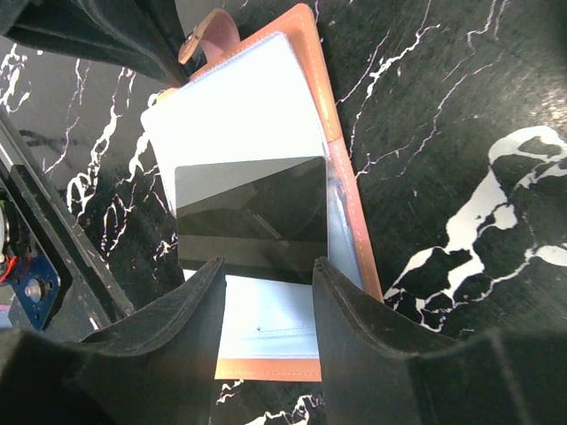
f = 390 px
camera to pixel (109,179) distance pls 25 cm.
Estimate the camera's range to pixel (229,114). 18 cm.
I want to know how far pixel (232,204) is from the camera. 18 cm.
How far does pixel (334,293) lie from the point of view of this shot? 10 cm.
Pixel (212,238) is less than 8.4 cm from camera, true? No.
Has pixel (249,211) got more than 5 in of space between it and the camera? Yes.
